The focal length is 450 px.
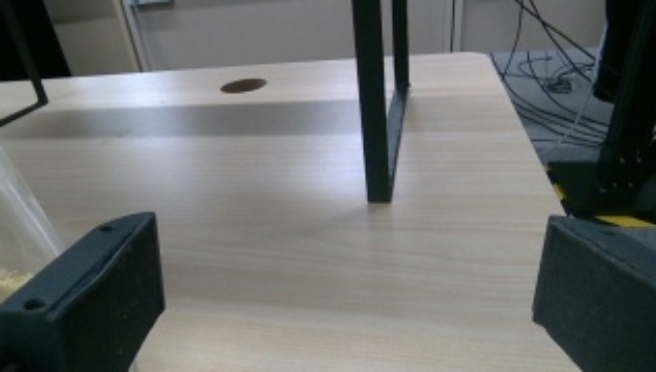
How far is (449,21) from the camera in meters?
1.38

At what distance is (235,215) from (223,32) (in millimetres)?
1354

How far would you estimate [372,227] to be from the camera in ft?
0.93

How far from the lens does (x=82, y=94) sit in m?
0.62

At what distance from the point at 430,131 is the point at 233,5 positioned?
1.26 meters

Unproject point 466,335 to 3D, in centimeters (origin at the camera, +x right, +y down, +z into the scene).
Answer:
(6.1, 6.7, 20.1)

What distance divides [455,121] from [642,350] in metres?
0.36

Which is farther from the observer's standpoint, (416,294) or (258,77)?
(258,77)

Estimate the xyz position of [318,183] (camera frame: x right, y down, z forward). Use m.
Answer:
(-0.007, -0.001, 0.338)

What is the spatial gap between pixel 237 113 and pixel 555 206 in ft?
1.10

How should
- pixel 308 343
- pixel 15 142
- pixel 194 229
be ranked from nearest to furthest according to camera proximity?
pixel 308 343, pixel 194 229, pixel 15 142

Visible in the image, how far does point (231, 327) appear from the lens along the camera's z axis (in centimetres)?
21.7

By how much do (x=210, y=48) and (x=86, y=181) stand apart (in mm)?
1278

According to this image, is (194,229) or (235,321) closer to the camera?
(235,321)

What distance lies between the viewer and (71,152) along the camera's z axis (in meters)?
0.44

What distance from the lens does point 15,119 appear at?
54.8 cm

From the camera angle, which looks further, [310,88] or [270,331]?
[310,88]

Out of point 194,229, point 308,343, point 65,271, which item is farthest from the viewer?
point 194,229

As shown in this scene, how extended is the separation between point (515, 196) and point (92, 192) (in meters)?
0.32

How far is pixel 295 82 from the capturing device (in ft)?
1.93

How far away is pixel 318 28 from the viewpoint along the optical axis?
4.801 feet

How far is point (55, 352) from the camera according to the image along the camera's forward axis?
5.9 centimetres

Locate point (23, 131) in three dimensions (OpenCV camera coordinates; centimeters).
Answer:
(-35.0, -6.2, 50.2)
